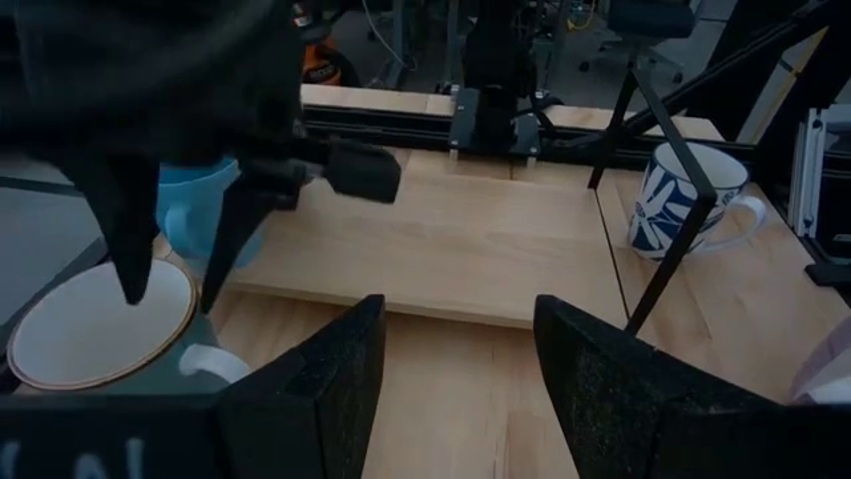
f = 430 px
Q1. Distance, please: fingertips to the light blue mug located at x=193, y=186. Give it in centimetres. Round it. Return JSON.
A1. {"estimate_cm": 27}

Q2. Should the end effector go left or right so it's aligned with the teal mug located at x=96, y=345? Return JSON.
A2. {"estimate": "left"}

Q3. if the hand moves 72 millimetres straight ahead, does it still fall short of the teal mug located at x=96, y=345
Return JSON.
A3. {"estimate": true}

